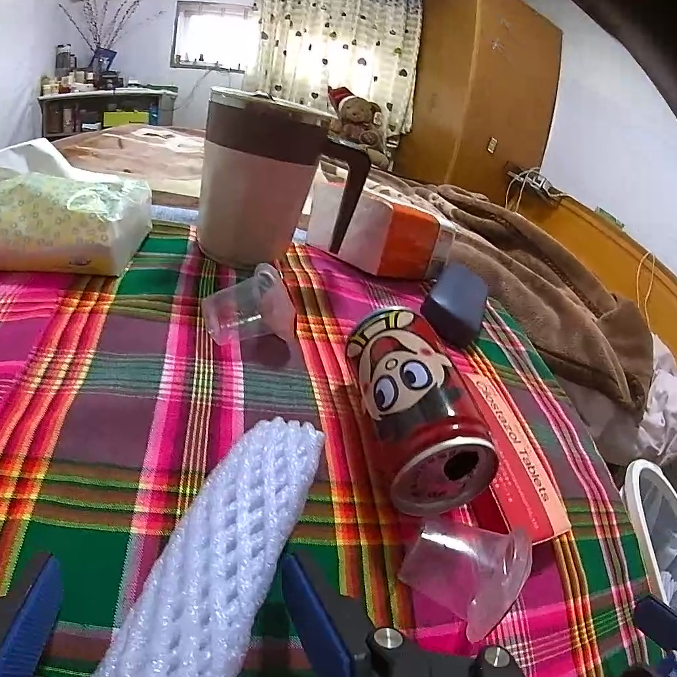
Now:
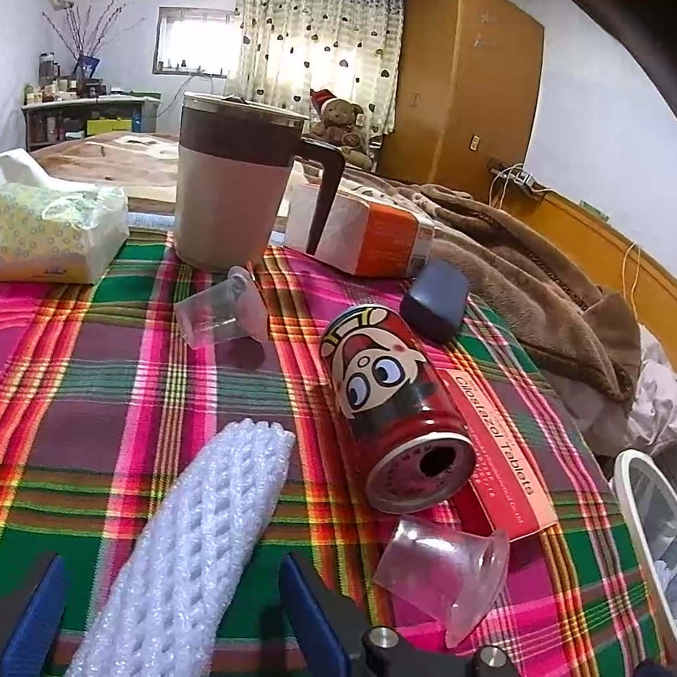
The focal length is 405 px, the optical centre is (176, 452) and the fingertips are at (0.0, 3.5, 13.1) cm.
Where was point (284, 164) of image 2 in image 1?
[310, 163]
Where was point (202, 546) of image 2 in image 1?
[237, 544]
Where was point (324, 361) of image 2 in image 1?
[350, 361]
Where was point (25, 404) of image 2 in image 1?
[51, 395]
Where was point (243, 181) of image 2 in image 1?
[269, 178]
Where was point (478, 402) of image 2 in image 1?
[497, 407]
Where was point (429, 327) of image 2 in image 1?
[449, 330]
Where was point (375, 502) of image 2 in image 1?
[399, 504]
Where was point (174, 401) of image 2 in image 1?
[201, 397]
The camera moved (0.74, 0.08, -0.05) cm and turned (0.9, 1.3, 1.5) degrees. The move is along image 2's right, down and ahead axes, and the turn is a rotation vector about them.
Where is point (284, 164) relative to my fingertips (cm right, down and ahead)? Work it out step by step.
Same point in image 1: (310, 163)
Lens distortion: too large to triangulate
Estimated depth ≈ 21.7 cm
Right of the camera ≈ 7.4 cm
Down from the camera ≈ -19.7 cm
From the fingertips = (right, down, depth) − fingertips = (7.4, -19.7, 21.7) − (0.0, 3.5, 13.1) = (7.4, -23.2, 8.6) cm
Between the fingers? no
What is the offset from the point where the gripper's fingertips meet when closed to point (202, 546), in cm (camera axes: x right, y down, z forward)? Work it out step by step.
Same point in image 1: (237, 544)
Lens distortion: small
Without the rotation = (237, 544) rotated by (-0.9, -1.3, -1.5) degrees = (230, 549)
Shift in x = 230 − 202 = 28 px
Pixels from centre = 230 − 176 = 54 px
Depth = (focal length × move right − pixels from centre × move ahead) ÷ shift = (405 × 0.74 − 54 × (-0.05)) ÷ 28 = (299.7 − (-2.7)) ÷ 28 = 302.4 ÷ 28 = 10.8 cm
Right of the camera = (x − centre x) × depth ÷ focal length = (202 − 176) × 10.8 ÷ 405 = 0.7 cm
Down from the camera = (y − centre y) × depth ÷ focal length = (546 − 452) × 10.8 ÷ 405 = 2.5 cm
From the fingertips = (right, down, depth) − fingertips = (0.7, 2.5, 10.8) − (0.0, 3.5, 13.1) = (0.7, -1.0, -2.3) cm
Between the fingers? maybe
